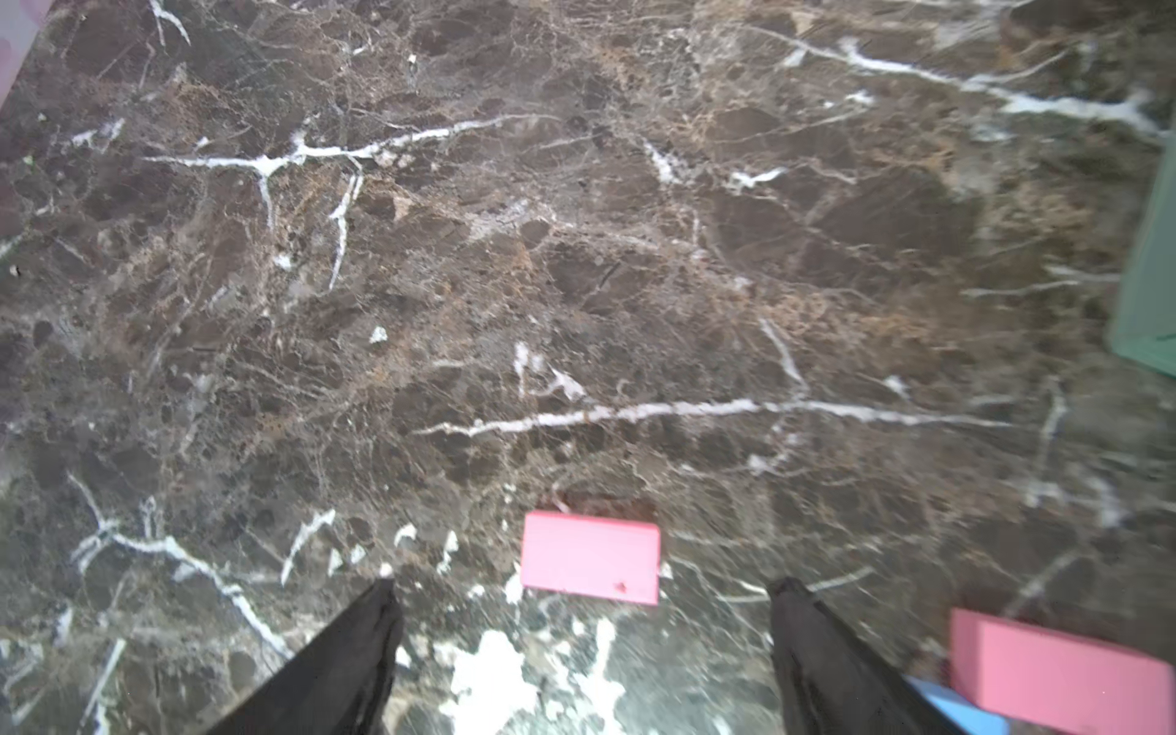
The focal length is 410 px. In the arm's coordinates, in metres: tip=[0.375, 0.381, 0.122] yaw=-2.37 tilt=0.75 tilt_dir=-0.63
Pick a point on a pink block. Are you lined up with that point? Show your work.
Pink block: pixel (591, 567)
Where the gripper would land if lowered straight down: (616, 552)
Error right in the picture ≈ -0.011 m
Error up in the picture ≈ -0.006 m
Picture right, in the arm's axes = (cos(yaw), sin(yaw)) = (cos(-2.37), sin(-2.37)) = (-0.717, -0.697)
Picture up, in the arm's axes = (-sin(yaw), cos(yaw)) = (0.697, -0.717)
Move = error right × picture right + error up × picture up = -0.011 × (-0.717, -0.697) + (-0.006) × (0.697, -0.717) = (0.004, 0.012) m
New position = tip + move = (0.375, 0.381) + (0.004, 0.012) = (0.379, 0.393) m
Distance to move = √(0.004² + 0.012²) = 0.013 m
Lined up (within 0.02 m)? 0.013 < 0.02, so yes
